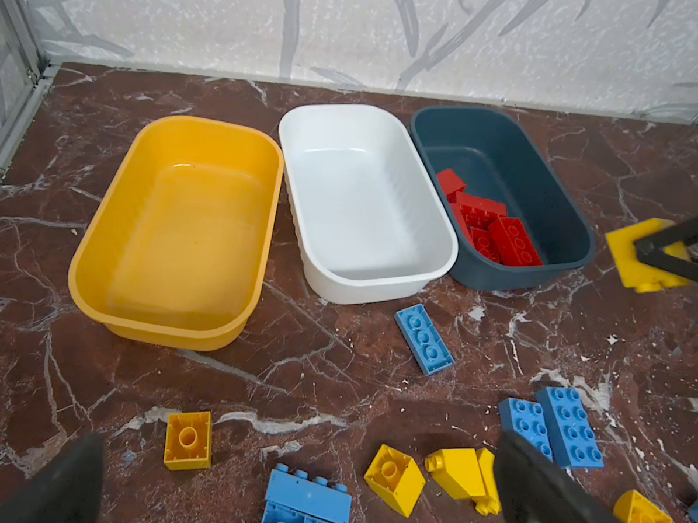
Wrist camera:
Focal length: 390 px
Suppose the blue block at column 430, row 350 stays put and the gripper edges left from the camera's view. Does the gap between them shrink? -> no
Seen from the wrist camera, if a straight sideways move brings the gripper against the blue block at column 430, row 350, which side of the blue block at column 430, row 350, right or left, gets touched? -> left
